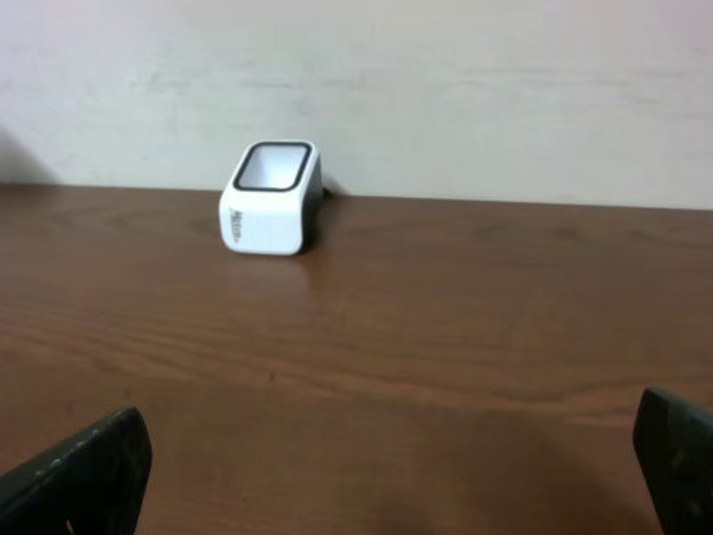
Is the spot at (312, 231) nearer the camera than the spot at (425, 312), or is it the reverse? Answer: The spot at (425, 312).
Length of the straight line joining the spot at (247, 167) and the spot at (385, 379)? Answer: 29.4 cm.
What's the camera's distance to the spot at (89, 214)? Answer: 63.6 cm.
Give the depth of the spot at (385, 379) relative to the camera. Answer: 34.7 cm.
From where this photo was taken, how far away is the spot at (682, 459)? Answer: 7.7 cm.
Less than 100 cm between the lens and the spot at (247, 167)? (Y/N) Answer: Y.
